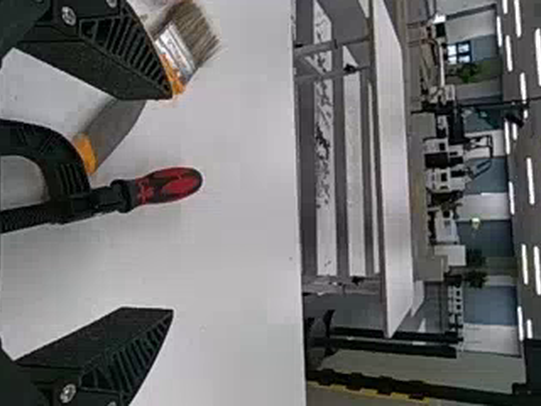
Question: Guess how far pixel column 450, row 241 is from the lens. Roughly is fine.
Answer: 897 cm.

Question: Determine whether pixel column 124, row 215 is located at a distance greater than 20 cm from the camera.
Answer: Yes.

Question: i need the depth for pixel column 501, row 78
Roughly is fine.
Answer: 1137 cm.

Question: Tell me the distance between pixel column 124, row 215 and pixel column 215, row 203. Roughly is fine.
Answer: 11 cm.

Question: Find which of pixel column 386, row 310 and pixel column 14, row 61 lies farther from the camera.
Answer: Pixel column 386, row 310.

Question: Which one is more distant from the lens: pixel column 215, row 203 or pixel column 530, row 254?
Answer: Pixel column 530, row 254.

